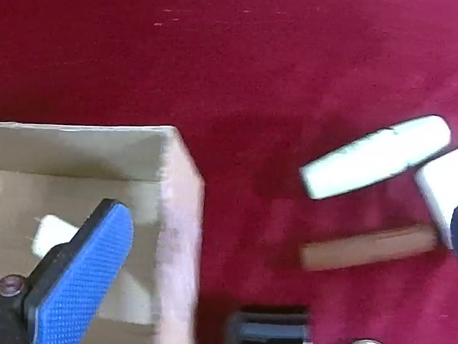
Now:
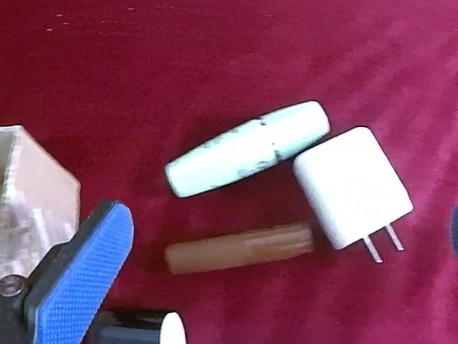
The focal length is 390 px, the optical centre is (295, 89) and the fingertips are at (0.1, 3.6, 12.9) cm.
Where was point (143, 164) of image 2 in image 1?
[272, 166]
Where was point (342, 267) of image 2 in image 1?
[452, 266]
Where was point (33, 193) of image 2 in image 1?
[178, 194]
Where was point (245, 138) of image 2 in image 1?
[376, 146]
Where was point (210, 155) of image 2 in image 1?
[345, 160]
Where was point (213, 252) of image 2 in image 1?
[343, 251]
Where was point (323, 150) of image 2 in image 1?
[446, 160]
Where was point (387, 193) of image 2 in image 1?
out of view
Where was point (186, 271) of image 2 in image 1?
[317, 269]
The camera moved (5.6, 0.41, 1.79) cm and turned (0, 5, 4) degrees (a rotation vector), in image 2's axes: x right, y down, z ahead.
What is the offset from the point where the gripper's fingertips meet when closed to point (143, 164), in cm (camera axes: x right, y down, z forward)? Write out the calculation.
Same point in image 1: (272, 166)
Lens distortion: too large to triangulate
Depth by eye ≈ 20.7 cm
Right of the camera ≈ -8.6 cm
Down from the camera ≈ 4.3 cm
Offset = (right, down, depth) - fingertips = (-8.6, 4.3, 20.7) - (0.1, 3.6, 12.9) = (-8.7, 0.7, 7.8) cm
Is that point where the fingertips would close? no
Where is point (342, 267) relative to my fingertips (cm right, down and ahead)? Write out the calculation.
Same point in image 1: (452, 266)
Lens distortion: too large to triangulate
Depth by eye ≈ 18.5 cm
Right of the camera ≈ 2.4 cm
Down from the camera ≈ 9.2 cm
Offset = (right, down, depth) - fingertips = (2.4, 9.2, 18.5) - (0.1, 3.6, 12.9) = (2.3, 5.6, 5.6) cm
Is that point where the fingertips would close? no
